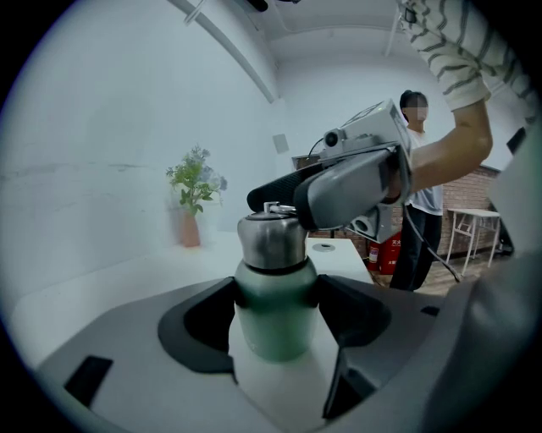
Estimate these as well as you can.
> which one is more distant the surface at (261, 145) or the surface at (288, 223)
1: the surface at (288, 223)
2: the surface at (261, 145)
2
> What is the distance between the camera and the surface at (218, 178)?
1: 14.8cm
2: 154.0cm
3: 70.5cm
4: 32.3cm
4
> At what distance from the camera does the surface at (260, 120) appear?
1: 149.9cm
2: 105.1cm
2
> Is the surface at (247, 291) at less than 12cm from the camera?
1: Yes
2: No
1
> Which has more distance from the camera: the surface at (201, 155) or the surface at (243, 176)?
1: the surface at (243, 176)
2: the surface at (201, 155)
1
